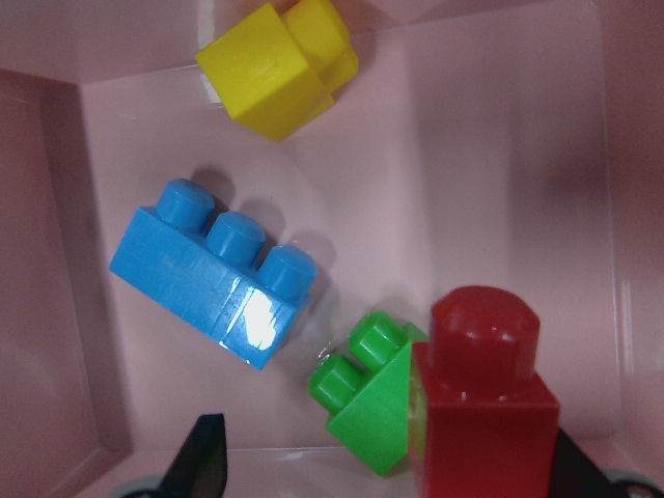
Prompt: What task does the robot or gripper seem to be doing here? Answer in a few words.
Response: Picking or placing toy blocks

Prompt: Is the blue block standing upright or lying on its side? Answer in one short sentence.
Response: The blue block is lying on its side.

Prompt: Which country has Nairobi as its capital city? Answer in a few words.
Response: Kenya

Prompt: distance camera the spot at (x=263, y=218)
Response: 26.3 cm

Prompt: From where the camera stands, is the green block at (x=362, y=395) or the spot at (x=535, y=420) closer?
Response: the spot at (x=535, y=420)

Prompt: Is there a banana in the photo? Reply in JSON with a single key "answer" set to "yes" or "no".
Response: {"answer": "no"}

